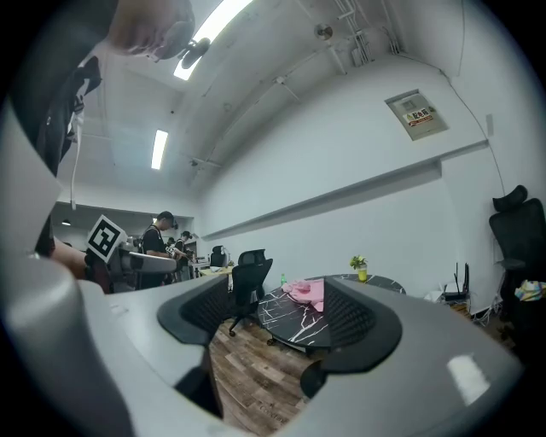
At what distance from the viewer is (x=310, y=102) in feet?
4.62

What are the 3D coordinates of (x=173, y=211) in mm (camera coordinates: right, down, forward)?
(-3104, -111, 3274)

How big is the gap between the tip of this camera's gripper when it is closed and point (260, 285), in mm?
1613

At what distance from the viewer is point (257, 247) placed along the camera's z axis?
2071mm

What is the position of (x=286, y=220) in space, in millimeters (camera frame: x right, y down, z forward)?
(129, 77, 1730)

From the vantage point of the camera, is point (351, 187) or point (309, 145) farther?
point (309, 145)

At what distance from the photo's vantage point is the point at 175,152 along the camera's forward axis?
2302mm

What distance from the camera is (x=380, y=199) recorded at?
101.4 cm

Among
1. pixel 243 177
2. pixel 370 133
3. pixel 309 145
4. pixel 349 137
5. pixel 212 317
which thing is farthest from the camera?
pixel 243 177

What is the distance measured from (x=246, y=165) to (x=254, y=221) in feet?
3.42

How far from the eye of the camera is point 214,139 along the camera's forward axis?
235.3 cm

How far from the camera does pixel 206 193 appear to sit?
11.880ft

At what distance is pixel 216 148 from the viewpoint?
8.078 feet

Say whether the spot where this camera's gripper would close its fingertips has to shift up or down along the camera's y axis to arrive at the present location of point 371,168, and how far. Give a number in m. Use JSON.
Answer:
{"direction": "up", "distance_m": 0.463}

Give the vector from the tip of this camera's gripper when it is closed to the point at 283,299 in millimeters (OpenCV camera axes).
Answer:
(48, 451, 583)

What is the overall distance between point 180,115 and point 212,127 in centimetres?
63.6

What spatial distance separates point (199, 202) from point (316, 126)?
4053 mm

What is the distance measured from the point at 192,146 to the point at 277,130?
78.25 inches

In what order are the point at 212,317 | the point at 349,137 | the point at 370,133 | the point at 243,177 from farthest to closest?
the point at 243,177 > the point at 349,137 > the point at 370,133 > the point at 212,317

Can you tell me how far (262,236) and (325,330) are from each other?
1.71 m

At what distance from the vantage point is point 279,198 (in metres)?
1.65

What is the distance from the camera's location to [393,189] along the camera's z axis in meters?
0.93

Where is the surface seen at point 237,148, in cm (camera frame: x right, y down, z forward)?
(-85.4, -144.3, 257.1)

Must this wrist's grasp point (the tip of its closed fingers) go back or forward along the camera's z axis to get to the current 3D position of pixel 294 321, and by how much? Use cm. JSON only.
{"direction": "forward", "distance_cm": 33.8}

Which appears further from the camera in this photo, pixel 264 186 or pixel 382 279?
pixel 264 186

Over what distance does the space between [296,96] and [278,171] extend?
3.815ft

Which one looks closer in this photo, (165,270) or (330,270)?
(165,270)
